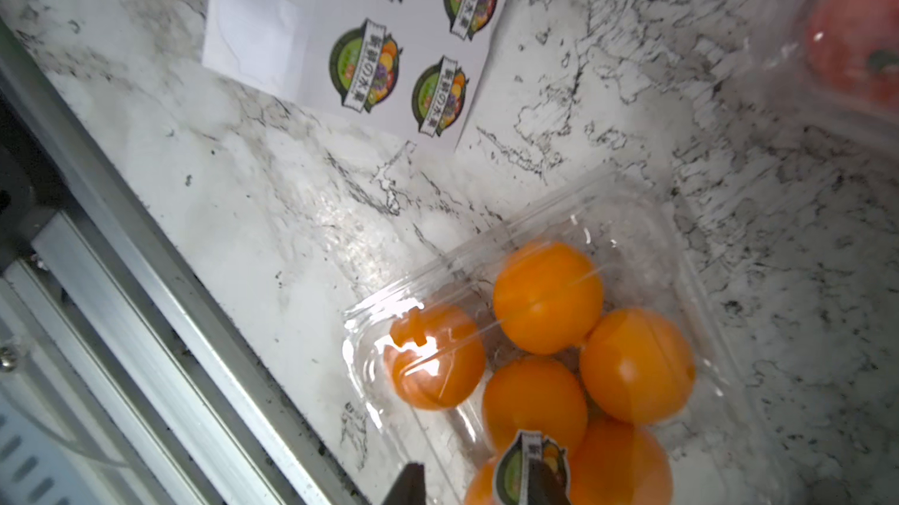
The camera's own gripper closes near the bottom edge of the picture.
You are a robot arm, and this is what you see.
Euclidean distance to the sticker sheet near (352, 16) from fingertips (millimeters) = 133
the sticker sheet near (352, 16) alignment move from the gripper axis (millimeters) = left 41 / up 98
